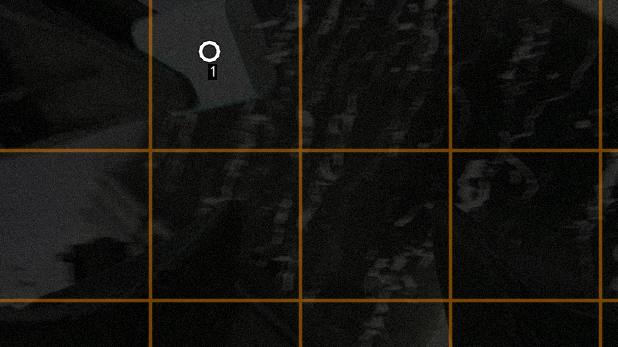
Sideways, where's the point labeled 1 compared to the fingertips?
left 4.8 cm
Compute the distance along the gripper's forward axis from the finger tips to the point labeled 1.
6.5 cm
